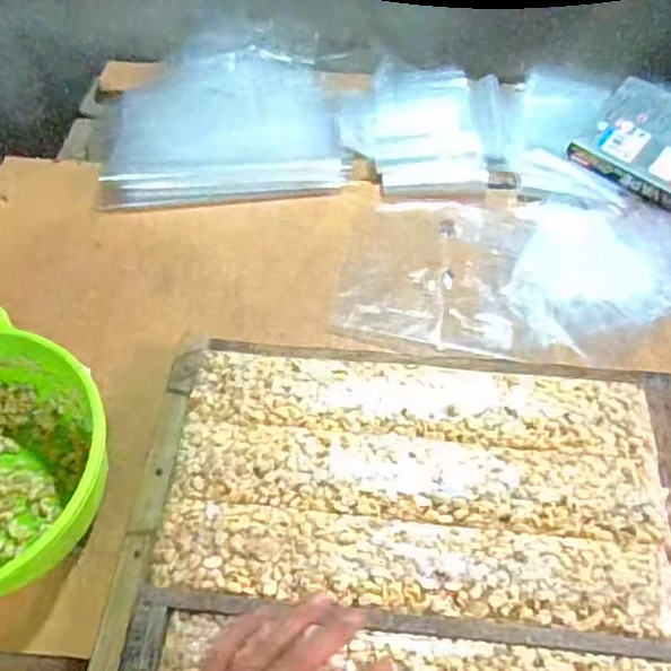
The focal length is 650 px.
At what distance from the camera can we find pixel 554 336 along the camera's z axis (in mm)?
631

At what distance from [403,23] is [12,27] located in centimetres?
52.9

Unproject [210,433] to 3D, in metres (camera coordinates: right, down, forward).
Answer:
(-0.099, 0.077, 0.514)

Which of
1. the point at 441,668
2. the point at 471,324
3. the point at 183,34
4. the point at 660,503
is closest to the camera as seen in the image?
the point at 441,668

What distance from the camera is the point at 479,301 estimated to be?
0.654 m

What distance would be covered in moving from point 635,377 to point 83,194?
0.613 metres

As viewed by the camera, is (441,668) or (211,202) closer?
(441,668)

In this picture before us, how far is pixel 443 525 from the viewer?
0.476m

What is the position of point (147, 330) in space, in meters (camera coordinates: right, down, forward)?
(-0.188, -0.005, 0.647)

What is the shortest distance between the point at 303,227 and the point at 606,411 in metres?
0.373

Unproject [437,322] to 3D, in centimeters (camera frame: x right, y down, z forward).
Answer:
(10.2, -1.3, 64.7)

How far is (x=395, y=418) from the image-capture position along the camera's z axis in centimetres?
52.1

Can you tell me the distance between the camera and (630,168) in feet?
2.342

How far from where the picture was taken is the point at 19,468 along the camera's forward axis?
0.553m

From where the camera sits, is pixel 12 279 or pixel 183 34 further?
pixel 183 34

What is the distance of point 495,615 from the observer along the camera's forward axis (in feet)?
1.462

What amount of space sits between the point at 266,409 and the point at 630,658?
12.23 inches

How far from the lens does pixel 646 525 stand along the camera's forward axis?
1.557ft

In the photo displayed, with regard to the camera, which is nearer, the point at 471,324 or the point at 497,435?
the point at 497,435

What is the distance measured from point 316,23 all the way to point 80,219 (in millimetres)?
393

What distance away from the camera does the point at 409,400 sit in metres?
0.528

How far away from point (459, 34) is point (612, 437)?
0.572 meters

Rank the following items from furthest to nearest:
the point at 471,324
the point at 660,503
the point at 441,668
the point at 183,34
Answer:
the point at 183,34 → the point at 471,324 → the point at 660,503 → the point at 441,668
